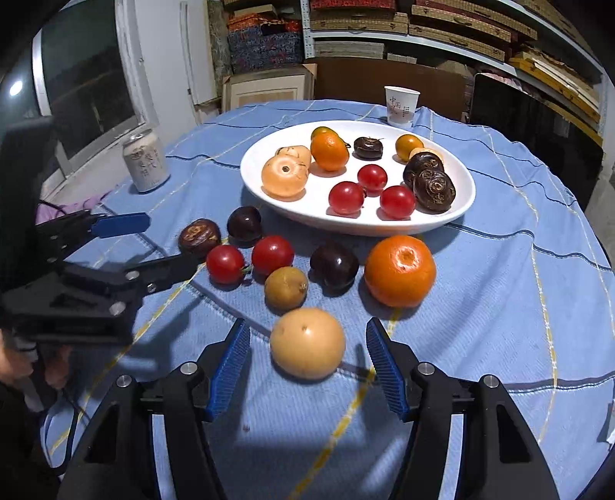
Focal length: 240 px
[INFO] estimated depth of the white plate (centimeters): 15.4
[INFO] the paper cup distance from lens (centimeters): 35.3
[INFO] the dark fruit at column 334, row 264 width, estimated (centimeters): 3.3
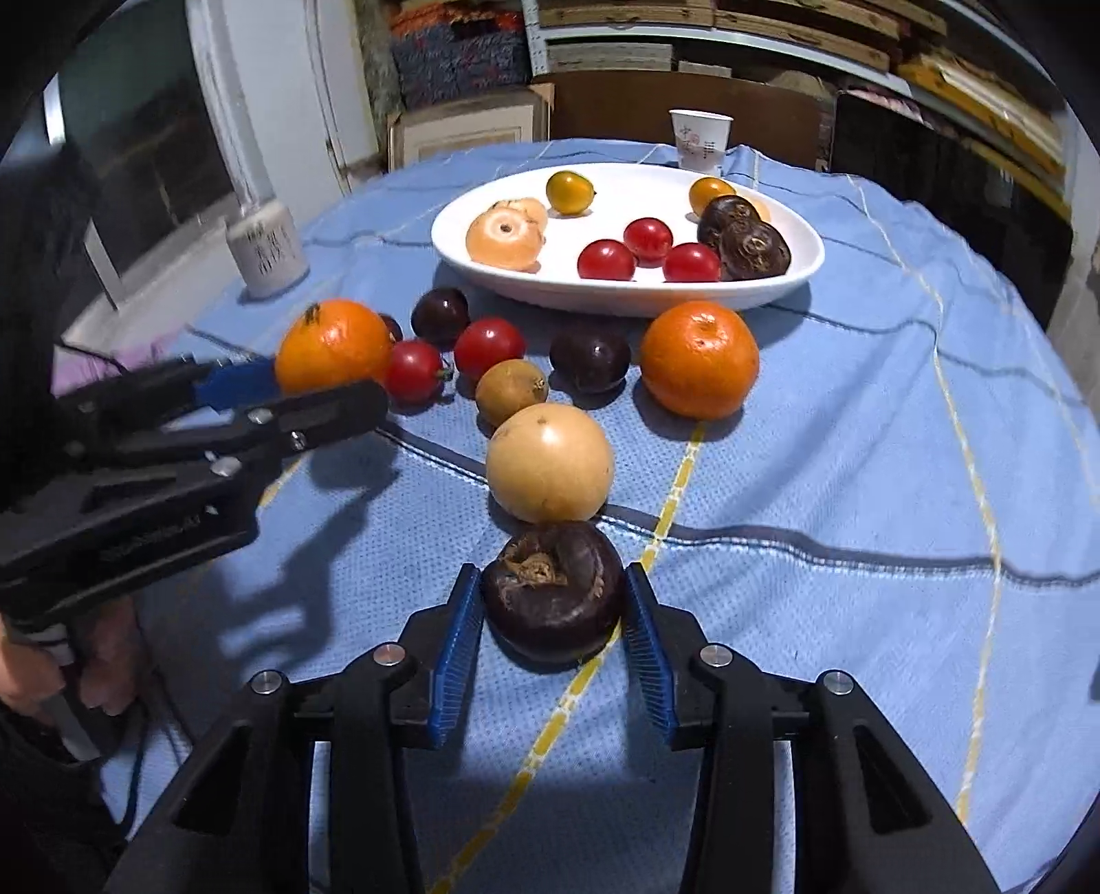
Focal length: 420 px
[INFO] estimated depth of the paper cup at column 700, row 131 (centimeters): 34.4
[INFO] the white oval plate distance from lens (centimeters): 30.9
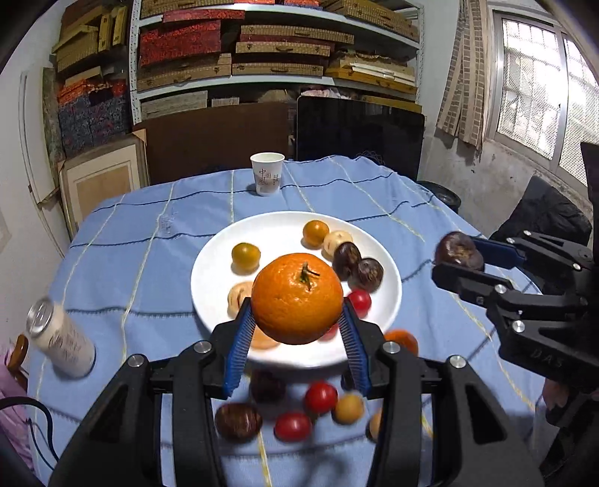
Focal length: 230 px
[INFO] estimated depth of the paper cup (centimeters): 44.6
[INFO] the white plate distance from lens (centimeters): 36.2
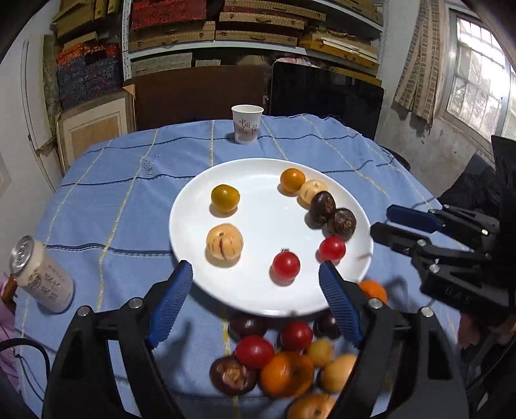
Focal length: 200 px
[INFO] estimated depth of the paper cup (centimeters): 39.6
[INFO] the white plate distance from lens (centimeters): 27.0
